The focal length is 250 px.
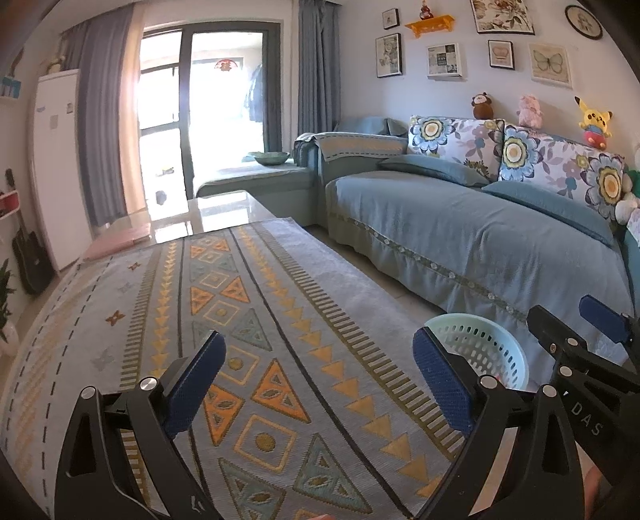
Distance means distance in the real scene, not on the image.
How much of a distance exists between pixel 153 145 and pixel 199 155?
0.995m

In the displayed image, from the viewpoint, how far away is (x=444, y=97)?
1335 millimetres

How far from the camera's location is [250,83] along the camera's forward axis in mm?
2126

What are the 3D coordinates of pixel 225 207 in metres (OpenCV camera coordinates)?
(-0.362, -0.220, 0.870)

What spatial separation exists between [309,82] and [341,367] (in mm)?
2784

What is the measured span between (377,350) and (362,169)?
1321 mm

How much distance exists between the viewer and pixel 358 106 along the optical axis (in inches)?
84.82

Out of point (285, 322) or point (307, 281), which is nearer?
point (285, 322)

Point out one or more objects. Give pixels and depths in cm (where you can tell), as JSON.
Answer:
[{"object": "glass door", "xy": [208, 116]}, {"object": "bare tabletop", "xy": [208, 216], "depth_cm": 76.6}]

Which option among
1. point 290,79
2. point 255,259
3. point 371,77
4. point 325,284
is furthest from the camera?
point 290,79

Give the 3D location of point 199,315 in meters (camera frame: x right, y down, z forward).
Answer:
(-0.173, 0.073, 0.319)

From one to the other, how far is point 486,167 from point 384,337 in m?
1.254

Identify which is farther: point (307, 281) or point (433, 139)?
point (433, 139)

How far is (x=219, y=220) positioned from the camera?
2.349 feet

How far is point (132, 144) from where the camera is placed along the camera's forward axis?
156.6 centimetres

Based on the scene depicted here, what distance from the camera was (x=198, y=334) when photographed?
0.935ft

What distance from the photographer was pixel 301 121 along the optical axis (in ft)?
7.518

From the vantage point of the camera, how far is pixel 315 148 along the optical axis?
140.9 centimetres
